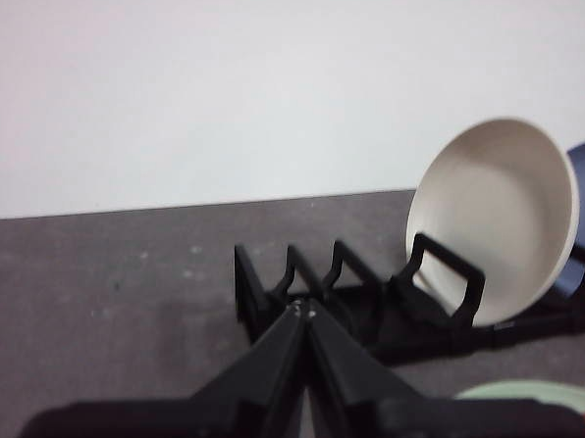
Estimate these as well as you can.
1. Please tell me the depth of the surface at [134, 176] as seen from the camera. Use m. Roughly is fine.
0.74 meters
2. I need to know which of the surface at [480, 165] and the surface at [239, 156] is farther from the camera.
the surface at [239, 156]
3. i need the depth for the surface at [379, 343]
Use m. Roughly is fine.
0.38 meters
